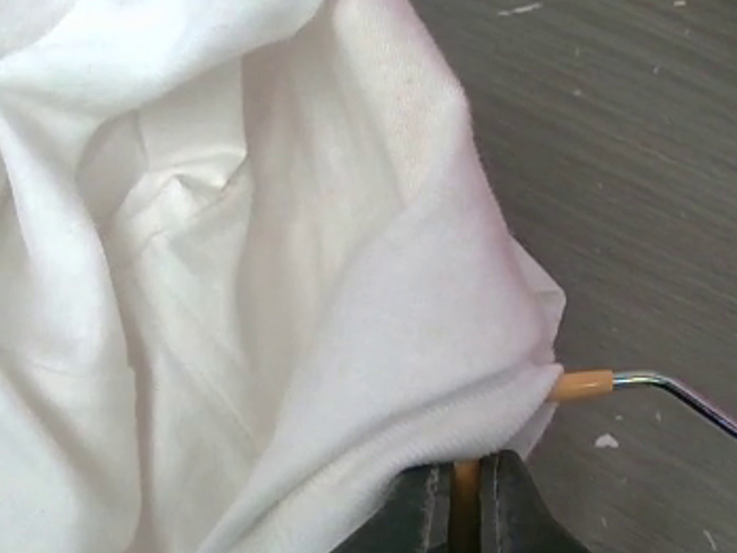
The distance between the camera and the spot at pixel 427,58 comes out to 14.3 centimeters.
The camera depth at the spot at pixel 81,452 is 16.1 centimeters.
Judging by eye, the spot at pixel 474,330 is 12.6 centimeters from the camera.
